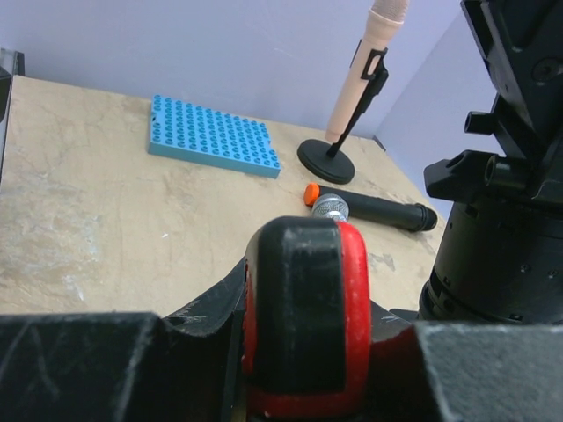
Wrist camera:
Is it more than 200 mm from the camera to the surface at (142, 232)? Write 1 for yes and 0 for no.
1
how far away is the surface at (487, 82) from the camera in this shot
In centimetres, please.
~66.1 cm
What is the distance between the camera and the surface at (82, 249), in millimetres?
~318 mm
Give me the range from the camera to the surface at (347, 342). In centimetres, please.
~3.3 cm
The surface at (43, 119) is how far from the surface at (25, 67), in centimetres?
~14.9 cm
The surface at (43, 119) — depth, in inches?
~16.4 in
